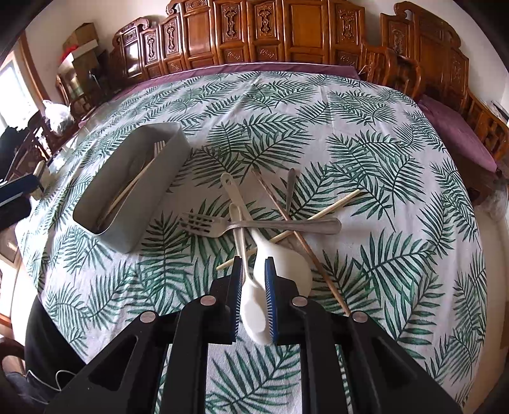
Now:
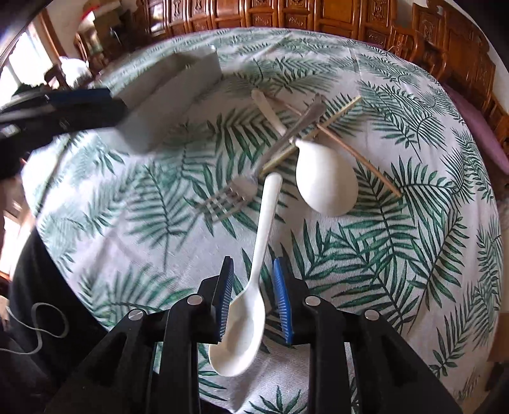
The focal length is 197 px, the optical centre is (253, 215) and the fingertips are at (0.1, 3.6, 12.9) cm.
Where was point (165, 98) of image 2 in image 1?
[137, 198]
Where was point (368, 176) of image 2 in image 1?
[335, 269]
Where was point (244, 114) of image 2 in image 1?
[214, 209]
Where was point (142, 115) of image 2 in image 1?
[119, 219]
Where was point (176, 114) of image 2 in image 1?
[150, 210]
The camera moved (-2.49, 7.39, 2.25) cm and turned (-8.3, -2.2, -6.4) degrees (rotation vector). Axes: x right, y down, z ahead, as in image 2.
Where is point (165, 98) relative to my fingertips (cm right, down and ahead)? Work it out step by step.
In image 1: (137, 198)
Lens distortion: too large to triangulate
Depth: about 18.5 cm
Right of the camera: about -10.3 cm
Down from the camera: about -13.7 cm
From the fingertips = (right, down, depth) - fingertips = (-10.3, -13.7, 18.5) - (0.1, 3.6, 12.9) = (-10.4, -17.3, 5.6) cm
Would the fingertips close on that exact spot? no
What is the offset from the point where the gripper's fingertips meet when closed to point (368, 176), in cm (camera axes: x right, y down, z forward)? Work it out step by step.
In image 1: (335, 269)
Lens distortion: too large to triangulate
Depth: about 16.0 cm
Right of the camera: about 10.9 cm
Down from the camera: about -3.6 cm
From the fingertips = (right, down, depth) - fingertips = (10.9, -3.6, 16.0) - (0.1, 3.6, 12.9) = (10.8, -7.2, 3.1) cm
Would the fingertips close on that exact spot? no
